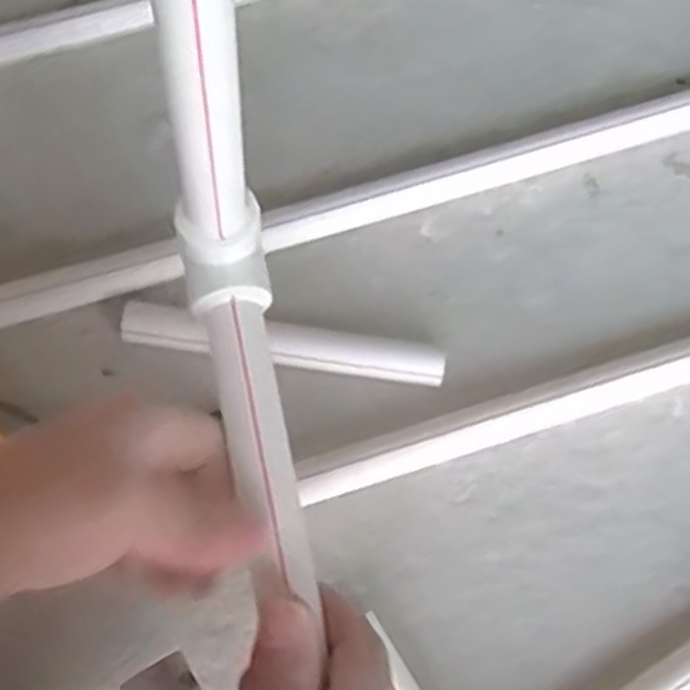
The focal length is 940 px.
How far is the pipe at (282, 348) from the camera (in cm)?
56.8
